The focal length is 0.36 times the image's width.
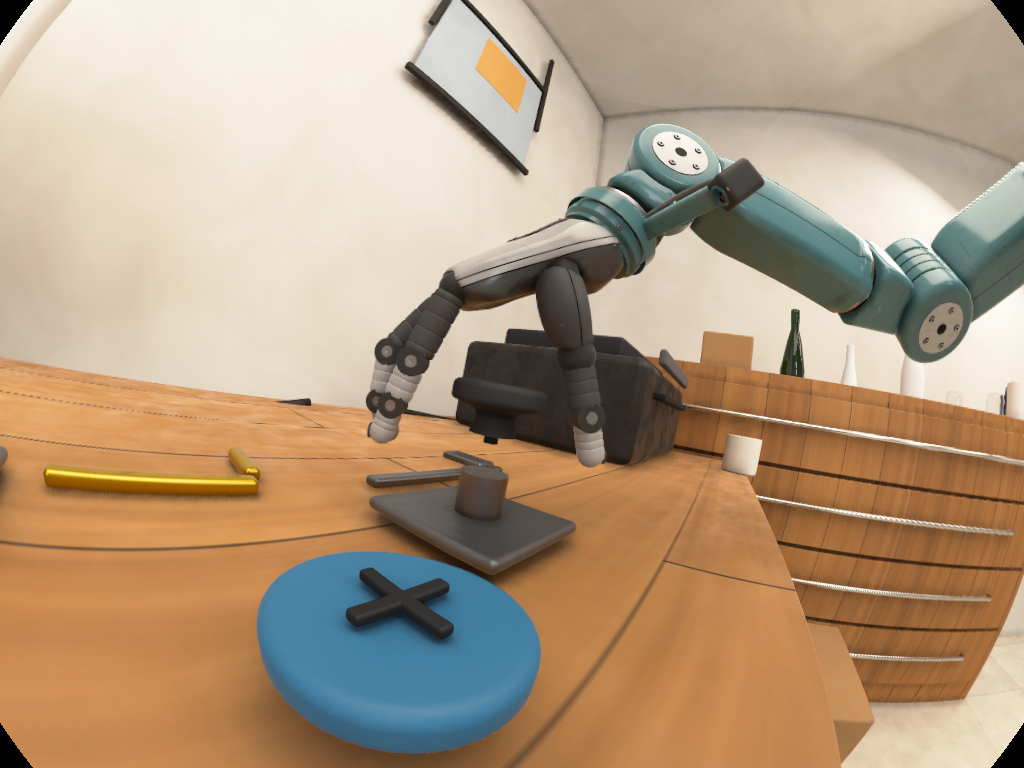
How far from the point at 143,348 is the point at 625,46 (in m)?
2.294

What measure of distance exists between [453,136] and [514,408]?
46.55 inches

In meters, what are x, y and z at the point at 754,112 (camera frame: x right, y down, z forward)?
(1.405, -1.573, 1.404)

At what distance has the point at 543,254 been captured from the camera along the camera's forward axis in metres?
0.187

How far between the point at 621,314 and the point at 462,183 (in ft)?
3.412

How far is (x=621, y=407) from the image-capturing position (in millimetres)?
573

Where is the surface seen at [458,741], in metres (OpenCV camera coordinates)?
(-0.008, 0.056, 0.038)

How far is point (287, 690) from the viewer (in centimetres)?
3.6

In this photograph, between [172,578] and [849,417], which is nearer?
[172,578]

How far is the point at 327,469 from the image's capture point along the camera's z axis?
0.256 m

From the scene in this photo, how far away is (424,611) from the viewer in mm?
60

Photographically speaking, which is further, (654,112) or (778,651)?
(654,112)

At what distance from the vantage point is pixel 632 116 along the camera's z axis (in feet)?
6.029

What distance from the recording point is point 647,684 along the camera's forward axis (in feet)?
0.279

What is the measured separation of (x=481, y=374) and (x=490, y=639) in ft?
2.231

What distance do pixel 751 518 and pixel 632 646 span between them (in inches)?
11.54

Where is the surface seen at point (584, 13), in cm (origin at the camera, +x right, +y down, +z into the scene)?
(35.5, -181.3, 113.5)

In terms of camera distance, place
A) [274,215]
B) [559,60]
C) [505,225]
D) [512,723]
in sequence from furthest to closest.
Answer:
1. [559,60]
2. [505,225]
3. [274,215]
4. [512,723]

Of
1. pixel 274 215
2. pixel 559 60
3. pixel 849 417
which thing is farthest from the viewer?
pixel 559 60

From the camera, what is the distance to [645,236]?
0.652ft

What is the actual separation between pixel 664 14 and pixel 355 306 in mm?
1918

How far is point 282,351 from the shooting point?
0.716 meters

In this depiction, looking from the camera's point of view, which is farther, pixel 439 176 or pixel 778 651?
pixel 439 176
